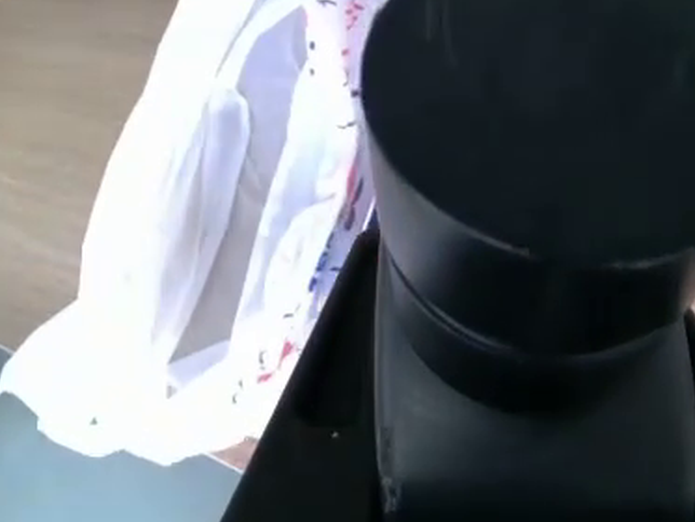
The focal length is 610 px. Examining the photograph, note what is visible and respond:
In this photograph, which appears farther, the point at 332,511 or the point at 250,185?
the point at 250,185

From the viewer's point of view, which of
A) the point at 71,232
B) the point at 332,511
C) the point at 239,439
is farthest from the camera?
the point at 71,232

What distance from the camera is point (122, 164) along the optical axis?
428 millimetres

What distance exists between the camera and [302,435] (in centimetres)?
8.1

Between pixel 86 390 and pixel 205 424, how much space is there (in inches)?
2.43

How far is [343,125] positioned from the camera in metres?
0.32

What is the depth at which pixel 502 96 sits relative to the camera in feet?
0.16

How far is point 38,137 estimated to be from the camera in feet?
1.94

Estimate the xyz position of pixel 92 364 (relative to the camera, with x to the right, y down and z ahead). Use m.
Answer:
(-0.137, 0.057, 0.353)

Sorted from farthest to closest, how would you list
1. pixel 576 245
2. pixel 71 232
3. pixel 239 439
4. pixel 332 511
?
pixel 71 232
pixel 239 439
pixel 332 511
pixel 576 245

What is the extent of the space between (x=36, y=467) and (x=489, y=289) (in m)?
1.65

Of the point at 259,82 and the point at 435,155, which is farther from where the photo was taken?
the point at 259,82

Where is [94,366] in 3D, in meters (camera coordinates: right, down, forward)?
(-0.136, 0.058, 0.353)

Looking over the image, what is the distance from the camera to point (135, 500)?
1.30 metres

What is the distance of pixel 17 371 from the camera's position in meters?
0.32

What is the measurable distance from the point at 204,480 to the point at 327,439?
124.2cm

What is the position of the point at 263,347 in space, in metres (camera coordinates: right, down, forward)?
(-0.041, 0.044, 0.320)

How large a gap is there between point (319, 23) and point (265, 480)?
28.9 centimetres

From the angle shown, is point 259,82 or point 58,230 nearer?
point 259,82

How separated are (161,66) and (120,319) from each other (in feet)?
0.59

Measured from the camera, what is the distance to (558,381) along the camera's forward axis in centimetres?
6.0

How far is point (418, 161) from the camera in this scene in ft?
0.16

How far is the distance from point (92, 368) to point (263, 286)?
10.7 centimetres
